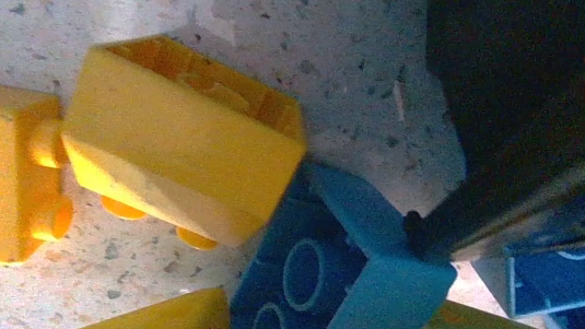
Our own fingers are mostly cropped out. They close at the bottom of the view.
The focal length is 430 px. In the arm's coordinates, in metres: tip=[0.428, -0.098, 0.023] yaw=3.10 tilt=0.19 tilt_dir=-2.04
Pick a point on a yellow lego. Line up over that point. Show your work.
Yellow lego: pixel (14, 211)
Spot straight below the gripper: (315, 313)
Gap right in the picture ≈ -0.055 m
Gap up in the picture ≈ 0.028 m
Picture right, in the arm's axes = (cos(yaw), sin(yaw)) = (cos(3.10), sin(3.10)) = (-0.999, 0.042)
Picture up, in the arm's axes = (-sin(yaw), cos(yaw)) = (-0.042, -0.999)
Move = gap right · picture right + gap up · picture up = -0.055 · (-0.999, 0.042) + 0.028 · (-0.042, -0.999) = (0.054, -0.030) m
New position = tip + move = (0.428, -0.098) + (0.054, -0.030) = (0.482, -0.128) m
Distance to move = √(0.054² + (-0.030)²) = 0.062 m
Already lined up (within 0.02 m)? 0.062 ≥ 0.02, so no
